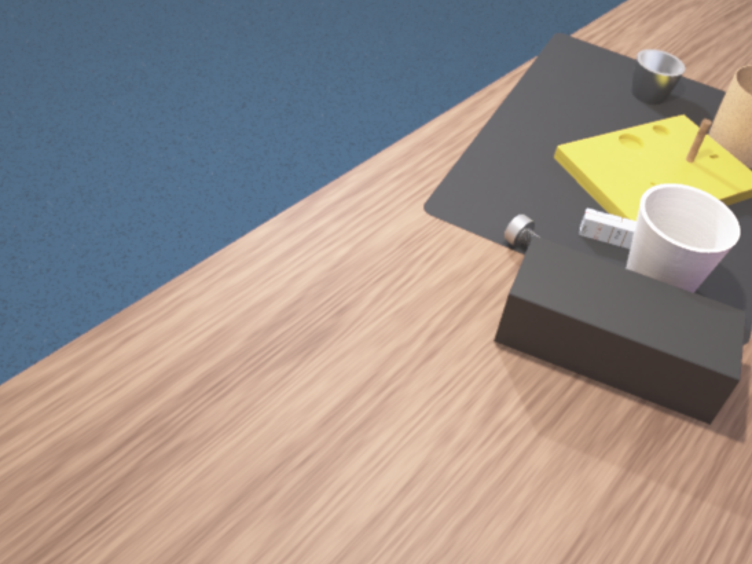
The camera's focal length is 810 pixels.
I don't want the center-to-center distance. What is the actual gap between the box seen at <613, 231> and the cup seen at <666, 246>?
0.5 inches
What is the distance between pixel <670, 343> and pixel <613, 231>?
7.3 inches
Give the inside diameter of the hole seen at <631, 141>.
1.2 inches
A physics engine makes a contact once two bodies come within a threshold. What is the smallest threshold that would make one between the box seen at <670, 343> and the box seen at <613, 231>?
3.7 inches
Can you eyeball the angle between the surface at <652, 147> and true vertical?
90 deg
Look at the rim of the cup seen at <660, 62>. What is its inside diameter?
2.1 inches
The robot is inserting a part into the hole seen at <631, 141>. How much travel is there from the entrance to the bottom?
0.3 inches
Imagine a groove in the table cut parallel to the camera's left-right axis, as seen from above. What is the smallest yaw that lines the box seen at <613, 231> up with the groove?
17 deg
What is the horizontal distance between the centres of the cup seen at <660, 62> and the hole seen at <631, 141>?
5.6 inches
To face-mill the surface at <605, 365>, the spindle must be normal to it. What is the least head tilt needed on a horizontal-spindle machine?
0 deg
